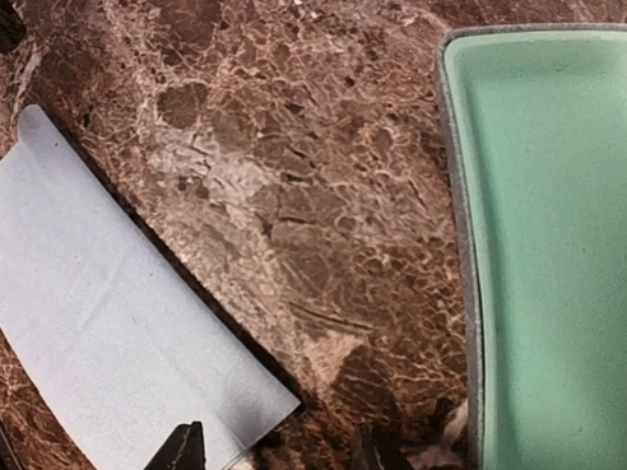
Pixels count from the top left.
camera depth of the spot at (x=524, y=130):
4 in.
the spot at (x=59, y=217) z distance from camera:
5 in.
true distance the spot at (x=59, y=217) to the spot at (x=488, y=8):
6 in.
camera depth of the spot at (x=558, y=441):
4 in.
